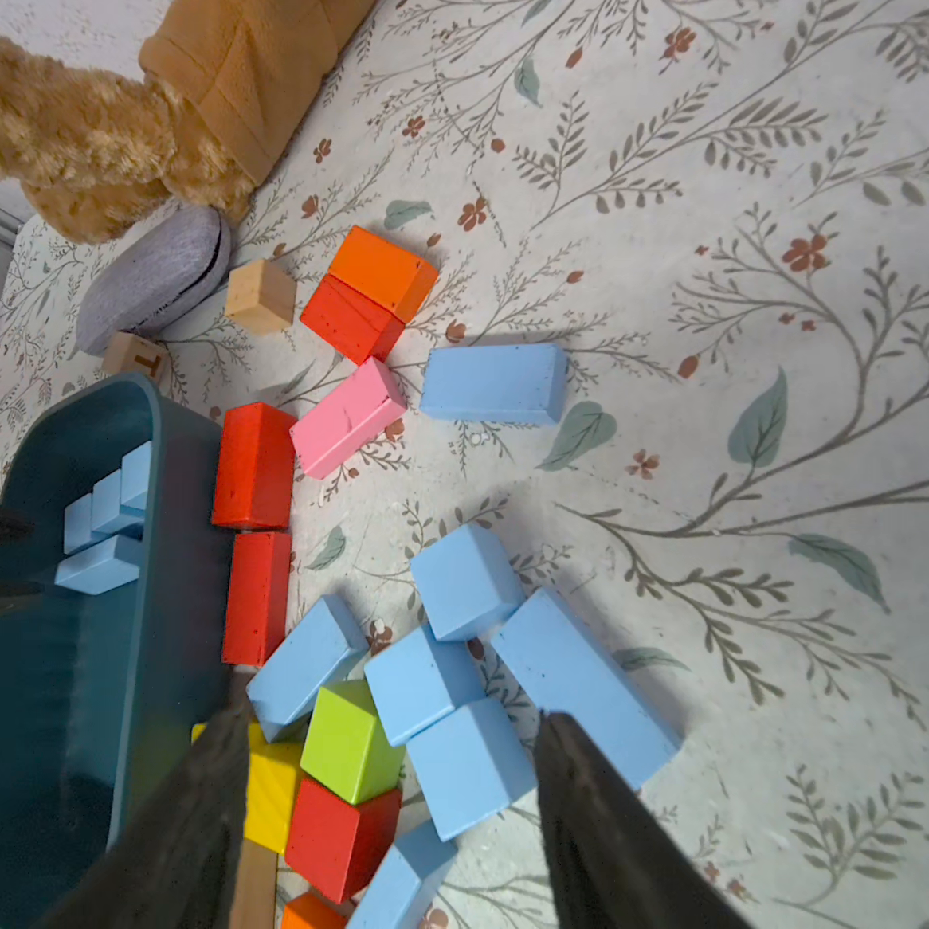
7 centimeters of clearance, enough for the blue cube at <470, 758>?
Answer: Yes
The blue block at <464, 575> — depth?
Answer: 19.7 centimeters
